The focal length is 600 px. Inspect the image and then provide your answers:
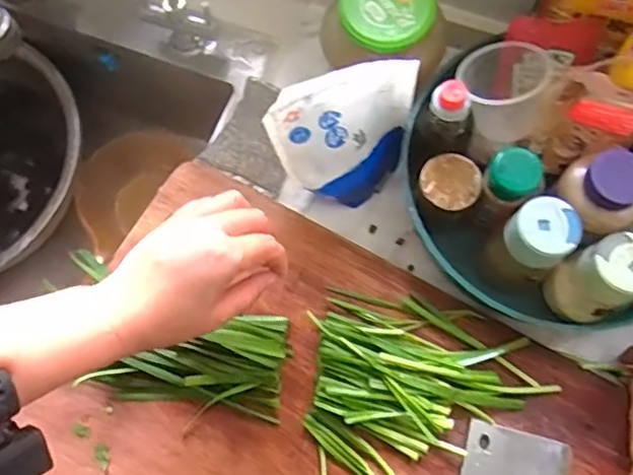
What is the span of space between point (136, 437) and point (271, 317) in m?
0.160

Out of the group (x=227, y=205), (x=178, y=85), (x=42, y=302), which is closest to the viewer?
(x=42, y=302)

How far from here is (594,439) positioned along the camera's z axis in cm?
51.8

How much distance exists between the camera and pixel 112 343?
15.18 inches

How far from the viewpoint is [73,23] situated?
2.361 feet

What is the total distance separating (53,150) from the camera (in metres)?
0.845

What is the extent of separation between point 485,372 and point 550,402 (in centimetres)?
6.4

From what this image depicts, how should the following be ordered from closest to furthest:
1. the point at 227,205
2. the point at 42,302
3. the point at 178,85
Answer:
the point at 42,302 < the point at 227,205 < the point at 178,85

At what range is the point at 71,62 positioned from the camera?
2.508 ft

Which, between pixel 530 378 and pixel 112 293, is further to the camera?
pixel 530 378

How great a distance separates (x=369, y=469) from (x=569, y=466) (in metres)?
0.171

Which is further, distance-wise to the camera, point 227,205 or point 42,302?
point 227,205

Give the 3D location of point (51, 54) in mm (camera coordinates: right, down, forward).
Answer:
(-333, -230, 752)

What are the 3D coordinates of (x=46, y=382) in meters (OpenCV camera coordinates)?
(-0.165, 0.088, 0.366)

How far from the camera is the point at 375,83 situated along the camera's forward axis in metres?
0.487

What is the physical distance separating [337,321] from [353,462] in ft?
0.394

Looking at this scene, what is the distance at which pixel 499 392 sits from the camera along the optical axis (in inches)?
20.67

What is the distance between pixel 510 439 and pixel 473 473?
0.044 meters

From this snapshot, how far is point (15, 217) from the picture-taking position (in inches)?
31.97

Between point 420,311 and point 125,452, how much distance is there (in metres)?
0.293

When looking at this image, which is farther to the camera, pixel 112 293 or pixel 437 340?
pixel 437 340

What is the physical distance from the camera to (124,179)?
795 mm

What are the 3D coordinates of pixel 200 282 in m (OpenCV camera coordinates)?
(-0.078, 0.030, 0.404)
